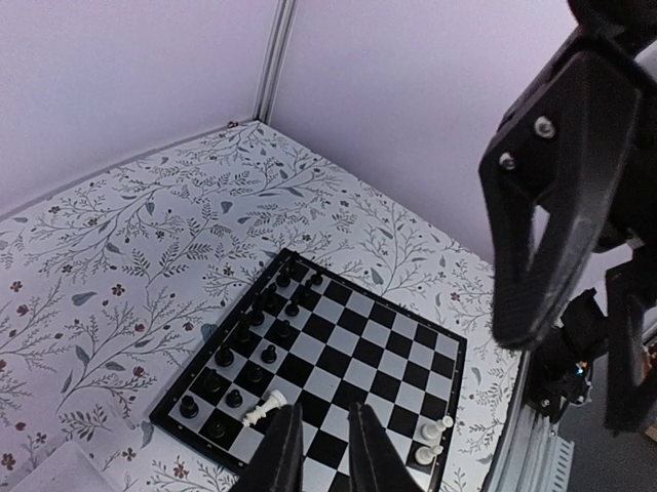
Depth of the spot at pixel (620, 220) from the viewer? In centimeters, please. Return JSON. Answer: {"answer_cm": 10.6}
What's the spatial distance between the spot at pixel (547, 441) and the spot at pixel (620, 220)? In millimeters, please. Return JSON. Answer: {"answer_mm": 417}
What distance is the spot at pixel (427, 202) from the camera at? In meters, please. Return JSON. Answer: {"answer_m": 0.686}
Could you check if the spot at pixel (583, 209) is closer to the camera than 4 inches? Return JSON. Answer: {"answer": true}
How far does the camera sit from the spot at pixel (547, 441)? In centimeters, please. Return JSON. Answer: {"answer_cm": 35.5}
